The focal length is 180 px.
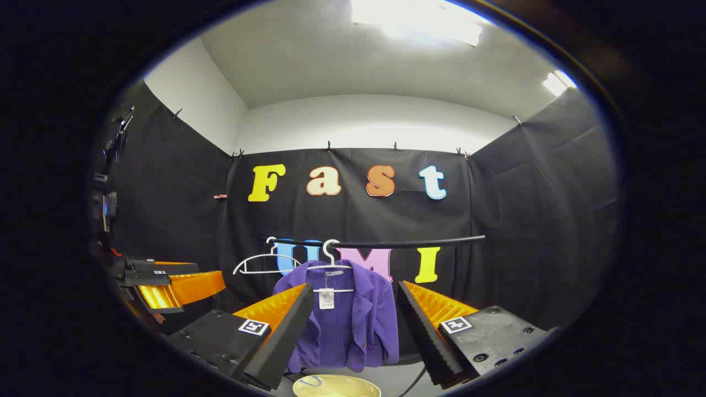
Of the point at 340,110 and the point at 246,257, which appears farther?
the point at 340,110

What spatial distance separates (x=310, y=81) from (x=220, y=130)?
3.968 feet

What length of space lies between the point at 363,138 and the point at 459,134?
119.3cm

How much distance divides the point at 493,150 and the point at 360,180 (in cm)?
108.5

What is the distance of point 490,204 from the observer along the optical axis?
0.958m

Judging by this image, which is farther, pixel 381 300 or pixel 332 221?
pixel 332 221

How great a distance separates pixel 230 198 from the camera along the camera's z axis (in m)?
1.090

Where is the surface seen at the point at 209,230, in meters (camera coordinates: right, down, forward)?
(-0.995, 0.217, 0.897)

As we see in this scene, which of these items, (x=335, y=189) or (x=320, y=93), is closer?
(x=335, y=189)

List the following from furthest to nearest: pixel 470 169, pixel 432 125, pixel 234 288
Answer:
1. pixel 432 125
2. pixel 470 169
3. pixel 234 288

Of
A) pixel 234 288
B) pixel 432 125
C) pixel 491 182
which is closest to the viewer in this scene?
pixel 234 288

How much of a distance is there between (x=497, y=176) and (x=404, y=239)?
2.786ft

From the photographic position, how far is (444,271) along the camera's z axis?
3.100ft

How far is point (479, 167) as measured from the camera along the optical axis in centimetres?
110.5

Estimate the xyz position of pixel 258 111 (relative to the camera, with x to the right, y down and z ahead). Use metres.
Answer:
(-1.261, -1.376, 1.791)

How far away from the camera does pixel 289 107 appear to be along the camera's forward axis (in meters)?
1.786

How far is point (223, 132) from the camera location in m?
1.411

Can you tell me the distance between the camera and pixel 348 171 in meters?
1.181

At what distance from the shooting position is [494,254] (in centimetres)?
82.5

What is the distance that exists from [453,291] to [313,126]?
6.750 feet

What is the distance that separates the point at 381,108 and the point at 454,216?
1575 millimetres

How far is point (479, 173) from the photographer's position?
1.101 m

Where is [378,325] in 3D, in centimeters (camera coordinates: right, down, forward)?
(8.2, 48.0, 47.2)
